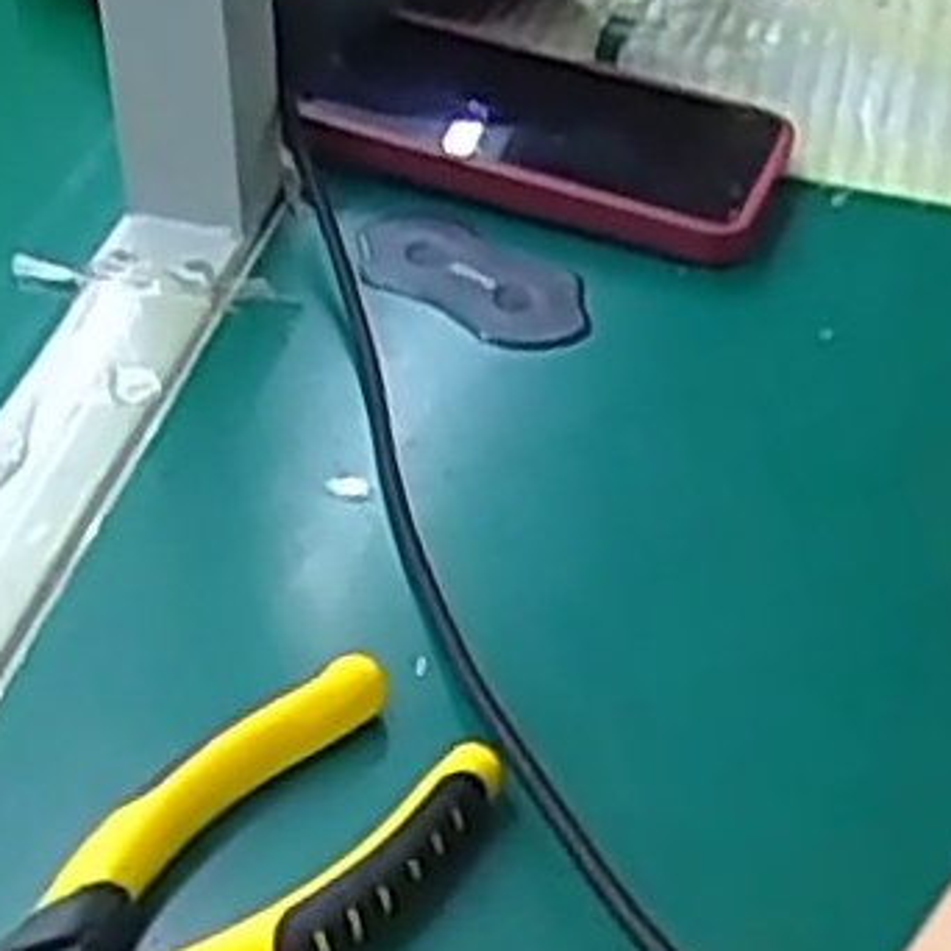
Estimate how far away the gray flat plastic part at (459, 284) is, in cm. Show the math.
Endpoints: (356, 238), (590, 330)
Actual span ≈ 7.9 cm
Span in pixels = sqrt((590 - 356)^2 + (330 - 238)^2) = 251 px
Focal length ≈ 1810 px
Depth = focal length * actual span / span in pixels = 1810 * 7.9 / 251 = 57.0 cm
